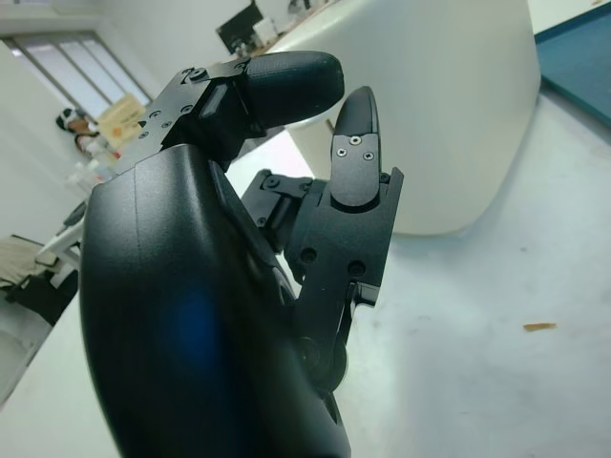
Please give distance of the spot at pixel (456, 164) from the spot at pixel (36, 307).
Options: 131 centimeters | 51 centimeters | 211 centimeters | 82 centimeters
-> 211 centimeters
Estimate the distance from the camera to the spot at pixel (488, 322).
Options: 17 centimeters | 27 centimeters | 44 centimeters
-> 17 centimeters
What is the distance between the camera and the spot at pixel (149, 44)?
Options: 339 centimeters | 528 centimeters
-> 339 centimeters
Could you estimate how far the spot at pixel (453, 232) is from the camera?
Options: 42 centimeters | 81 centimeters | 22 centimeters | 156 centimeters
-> 22 centimeters
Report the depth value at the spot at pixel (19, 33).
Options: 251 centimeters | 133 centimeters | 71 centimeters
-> 251 centimeters
